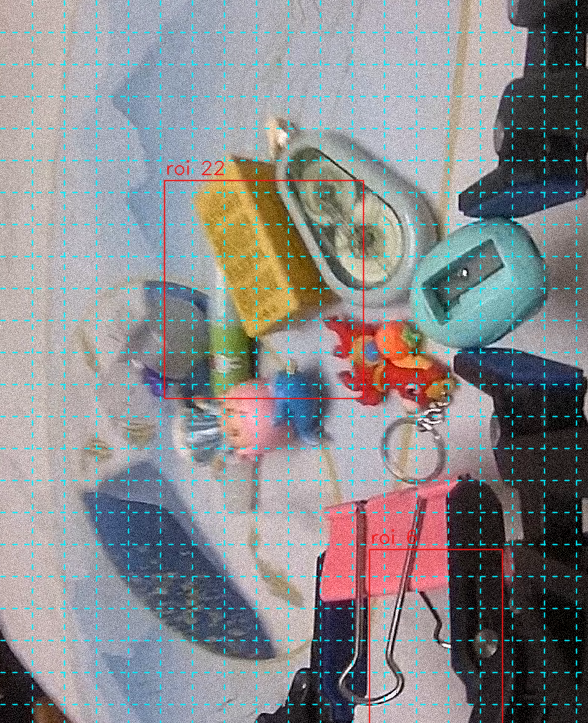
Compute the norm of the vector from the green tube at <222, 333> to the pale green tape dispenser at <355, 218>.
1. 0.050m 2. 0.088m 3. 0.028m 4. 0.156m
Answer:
2. 0.088m
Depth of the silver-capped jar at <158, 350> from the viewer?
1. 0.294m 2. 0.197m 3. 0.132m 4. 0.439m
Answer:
1. 0.294m
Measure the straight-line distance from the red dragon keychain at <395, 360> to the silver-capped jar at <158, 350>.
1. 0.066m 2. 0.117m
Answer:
2. 0.117m
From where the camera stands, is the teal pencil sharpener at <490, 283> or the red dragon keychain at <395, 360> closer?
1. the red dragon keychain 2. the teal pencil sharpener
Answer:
2. the teal pencil sharpener
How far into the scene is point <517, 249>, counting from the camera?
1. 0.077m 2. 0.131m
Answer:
2. 0.131m
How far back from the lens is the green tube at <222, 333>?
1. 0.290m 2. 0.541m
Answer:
1. 0.290m
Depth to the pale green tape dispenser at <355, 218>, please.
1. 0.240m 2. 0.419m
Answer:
1. 0.240m
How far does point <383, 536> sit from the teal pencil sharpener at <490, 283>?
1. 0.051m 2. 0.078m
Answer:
2. 0.078m
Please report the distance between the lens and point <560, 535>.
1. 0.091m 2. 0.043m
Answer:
1. 0.091m
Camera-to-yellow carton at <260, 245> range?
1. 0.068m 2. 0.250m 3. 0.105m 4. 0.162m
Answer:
2. 0.250m
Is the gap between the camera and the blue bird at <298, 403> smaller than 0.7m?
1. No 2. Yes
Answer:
2. Yes
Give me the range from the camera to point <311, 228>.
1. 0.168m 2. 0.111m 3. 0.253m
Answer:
3. 0.253m
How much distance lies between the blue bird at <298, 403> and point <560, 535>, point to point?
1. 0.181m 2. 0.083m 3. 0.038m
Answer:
1. 0.181m
